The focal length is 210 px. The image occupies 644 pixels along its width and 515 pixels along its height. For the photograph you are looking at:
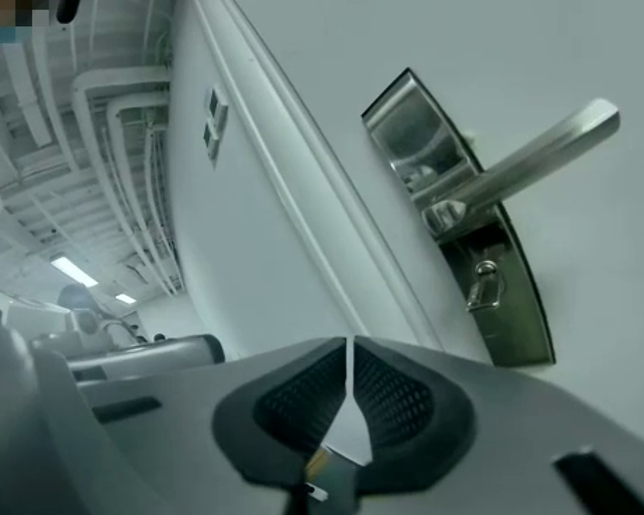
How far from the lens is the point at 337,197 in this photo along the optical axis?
10.22 inches

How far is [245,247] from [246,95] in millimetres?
390

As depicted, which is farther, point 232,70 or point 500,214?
point 232,70

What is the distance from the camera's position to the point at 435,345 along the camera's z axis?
0.239 m

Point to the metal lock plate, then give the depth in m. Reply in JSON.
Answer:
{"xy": [394, 134], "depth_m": 0.167}

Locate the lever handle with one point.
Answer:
(537, 158)

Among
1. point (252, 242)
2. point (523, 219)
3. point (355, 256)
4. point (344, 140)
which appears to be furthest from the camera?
point (252, 242)

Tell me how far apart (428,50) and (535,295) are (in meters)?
0.231

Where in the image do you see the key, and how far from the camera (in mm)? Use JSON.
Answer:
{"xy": [479, 286], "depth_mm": 163}

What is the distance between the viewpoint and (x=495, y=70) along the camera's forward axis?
8.9 cm

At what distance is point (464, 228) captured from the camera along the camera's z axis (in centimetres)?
15.4

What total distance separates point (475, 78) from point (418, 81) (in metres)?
0.048

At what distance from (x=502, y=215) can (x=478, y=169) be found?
4.2cm

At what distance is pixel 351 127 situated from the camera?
20.4cm

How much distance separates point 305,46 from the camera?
0.642ft

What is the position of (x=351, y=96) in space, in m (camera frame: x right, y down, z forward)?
(0.028, -0.172, 0.187)

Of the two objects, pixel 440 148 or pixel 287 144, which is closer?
pixel 440 148

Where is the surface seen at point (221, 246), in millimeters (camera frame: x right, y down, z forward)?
(-387, -38, 783)

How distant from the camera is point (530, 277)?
12.7 centimetres

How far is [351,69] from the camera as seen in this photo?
6.75 inches
